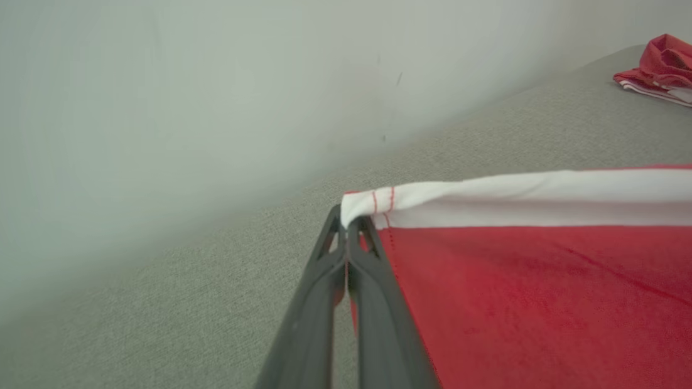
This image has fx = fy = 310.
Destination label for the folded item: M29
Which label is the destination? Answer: M29
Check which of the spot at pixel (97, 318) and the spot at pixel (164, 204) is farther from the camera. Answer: The spot at pixel (164, 204) is more distant.
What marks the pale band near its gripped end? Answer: A line of red stitching runs across the white band near the gripper.
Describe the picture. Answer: A dark gripper pinches the white-edged corner of a red cloth on a grey fabric-like surface, with another red and white bundle at the upper right and a pale wall behind.
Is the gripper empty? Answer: No, it's holding fabric.
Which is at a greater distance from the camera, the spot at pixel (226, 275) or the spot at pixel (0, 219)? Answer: Farther: the spot at pixel (0, 219)
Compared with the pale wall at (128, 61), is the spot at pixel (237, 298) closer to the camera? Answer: Yes.
